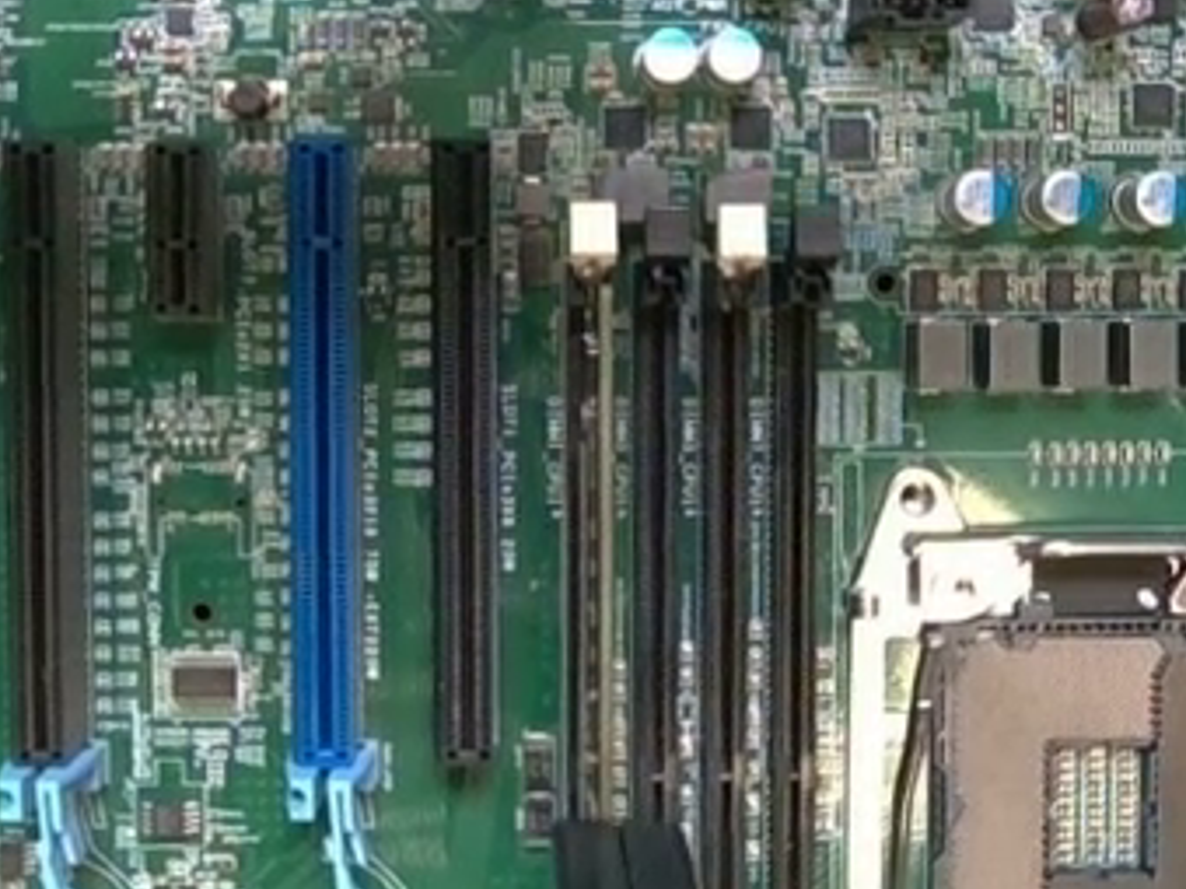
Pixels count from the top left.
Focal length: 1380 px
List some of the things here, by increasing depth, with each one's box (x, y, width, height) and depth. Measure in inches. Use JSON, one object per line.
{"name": "cylindrical capacitor", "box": [1113, 168, 70, 66], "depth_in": 7.9}
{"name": "cylindrical capacitor", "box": [1022, 168, 70, 66], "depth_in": 7.9}
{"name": "black RAM slot", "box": [430, 140, 70, 630], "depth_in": 8.0}
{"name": "black PCIe slot", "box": [3, 144, 88, 616], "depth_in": 8.0}

